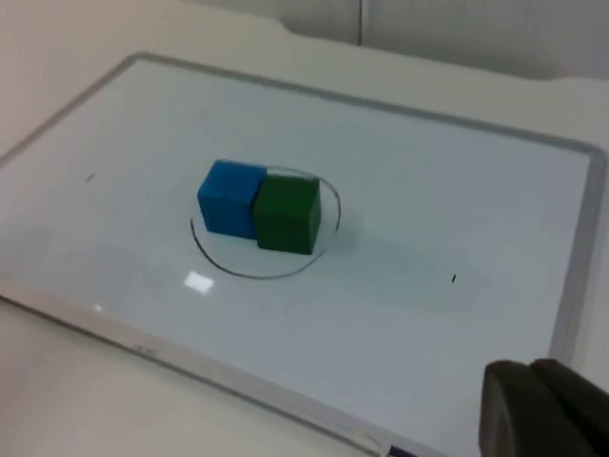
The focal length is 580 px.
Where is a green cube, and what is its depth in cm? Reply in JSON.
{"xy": [286, 213], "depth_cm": 47.4}
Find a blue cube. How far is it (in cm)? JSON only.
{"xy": [226, 194], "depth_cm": 49.2}
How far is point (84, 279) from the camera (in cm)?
50.7
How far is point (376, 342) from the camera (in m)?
0.444
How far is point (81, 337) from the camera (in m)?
0.467
